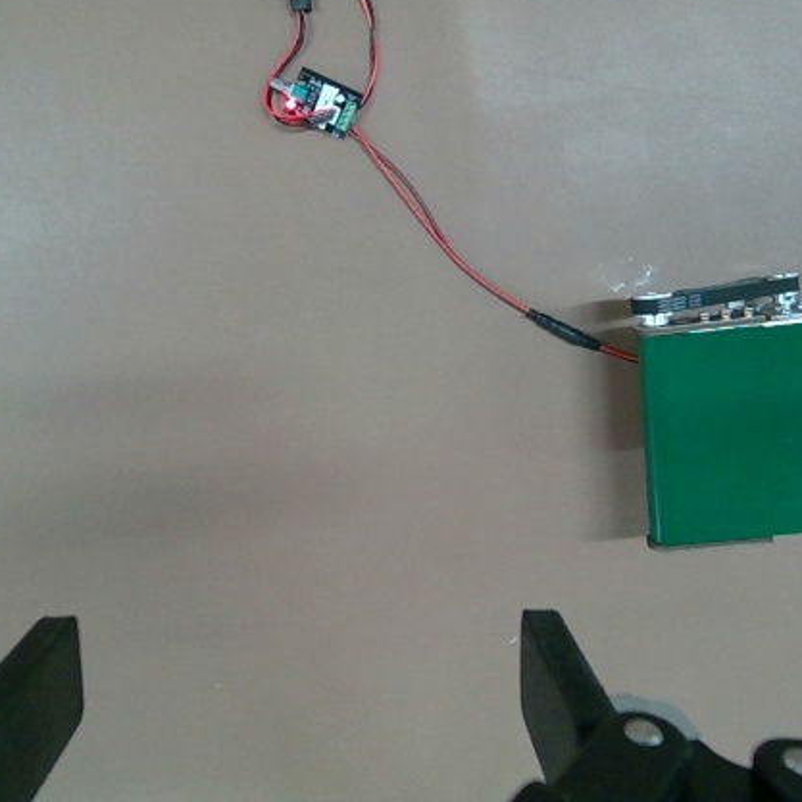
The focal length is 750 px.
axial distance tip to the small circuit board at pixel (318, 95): 39 centimeters
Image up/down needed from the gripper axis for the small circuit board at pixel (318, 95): Up
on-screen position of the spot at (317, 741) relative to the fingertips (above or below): Below
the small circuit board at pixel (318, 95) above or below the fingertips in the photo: Above
